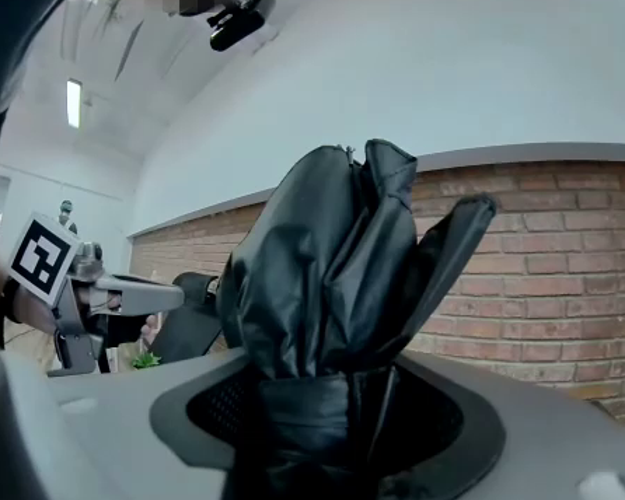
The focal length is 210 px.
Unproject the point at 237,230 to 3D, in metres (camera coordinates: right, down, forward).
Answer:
(-0.421, -0.108, 1.144)

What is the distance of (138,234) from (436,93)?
12.642 ft

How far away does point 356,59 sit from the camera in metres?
0.641

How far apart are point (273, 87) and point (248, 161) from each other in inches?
18.12

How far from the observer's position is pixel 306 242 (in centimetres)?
8.1

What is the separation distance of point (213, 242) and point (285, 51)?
1291 mm

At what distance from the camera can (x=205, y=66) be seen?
174.4 cm

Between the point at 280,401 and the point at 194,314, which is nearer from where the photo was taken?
the point at 280,401

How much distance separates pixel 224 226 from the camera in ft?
4.051

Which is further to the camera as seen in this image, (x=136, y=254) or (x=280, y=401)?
(x=136, y=254)

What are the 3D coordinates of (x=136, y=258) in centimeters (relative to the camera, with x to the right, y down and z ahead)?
(-286.5, 15.5, 289.3)

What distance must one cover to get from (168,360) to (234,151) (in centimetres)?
114.0

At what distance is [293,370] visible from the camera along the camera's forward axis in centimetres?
7.7

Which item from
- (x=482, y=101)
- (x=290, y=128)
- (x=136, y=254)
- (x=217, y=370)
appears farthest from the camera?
(x=136, y=254)

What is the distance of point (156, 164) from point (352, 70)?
3106 mm

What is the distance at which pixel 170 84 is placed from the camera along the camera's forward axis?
6.415 feet

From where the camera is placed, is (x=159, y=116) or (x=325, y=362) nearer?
(x=325, y=362)

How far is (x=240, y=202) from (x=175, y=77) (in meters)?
2.410

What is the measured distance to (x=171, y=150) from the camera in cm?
206.2

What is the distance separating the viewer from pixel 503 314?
41.4 centimetres

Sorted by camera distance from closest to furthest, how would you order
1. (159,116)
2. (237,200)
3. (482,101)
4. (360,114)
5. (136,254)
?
(482,101)
(360,114)
(237,200)
(159,116)
(136,254)

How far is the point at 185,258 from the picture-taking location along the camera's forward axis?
1.542 m

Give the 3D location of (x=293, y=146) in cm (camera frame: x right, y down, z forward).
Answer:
(-7.7, -40.3, 76.4)
